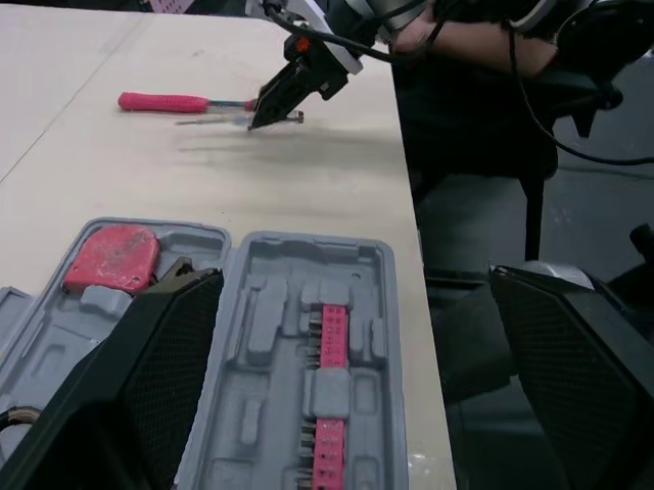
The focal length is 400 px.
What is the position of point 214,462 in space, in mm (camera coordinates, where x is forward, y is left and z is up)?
(215, 62, -119)

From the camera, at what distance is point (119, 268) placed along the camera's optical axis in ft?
0.94

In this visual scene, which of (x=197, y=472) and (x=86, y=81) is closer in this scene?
(x=197, y=472)

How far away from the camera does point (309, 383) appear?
243 mm

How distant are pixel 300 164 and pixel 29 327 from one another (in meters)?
0.25

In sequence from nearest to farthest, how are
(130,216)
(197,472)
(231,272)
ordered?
1. (197,472)
2. (231,272)
3. (130,216)

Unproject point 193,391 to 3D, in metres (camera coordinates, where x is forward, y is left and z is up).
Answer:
(0.082, 0.028, -0.031)

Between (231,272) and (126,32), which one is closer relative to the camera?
(231,272)

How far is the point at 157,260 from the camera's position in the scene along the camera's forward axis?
30.1 centimetres

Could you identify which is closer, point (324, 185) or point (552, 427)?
point (552, 427)

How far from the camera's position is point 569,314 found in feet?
0.23

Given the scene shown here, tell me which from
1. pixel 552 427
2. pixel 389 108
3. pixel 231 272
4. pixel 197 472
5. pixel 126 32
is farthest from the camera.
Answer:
pixel 126 32

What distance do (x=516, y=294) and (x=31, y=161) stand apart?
47.0 centimetres

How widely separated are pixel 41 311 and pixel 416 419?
253 millimetres

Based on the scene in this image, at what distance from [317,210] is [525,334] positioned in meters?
0.28

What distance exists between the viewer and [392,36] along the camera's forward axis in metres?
0.34

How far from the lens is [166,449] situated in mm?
69

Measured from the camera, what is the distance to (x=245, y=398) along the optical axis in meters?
0.24

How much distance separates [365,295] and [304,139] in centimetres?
20.3

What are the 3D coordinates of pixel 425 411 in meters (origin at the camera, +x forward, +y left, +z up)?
(0.245, -0.059, -0.104)

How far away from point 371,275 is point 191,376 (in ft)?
0.76

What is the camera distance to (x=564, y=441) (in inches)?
2.82

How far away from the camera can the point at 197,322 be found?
8.4 centimetres
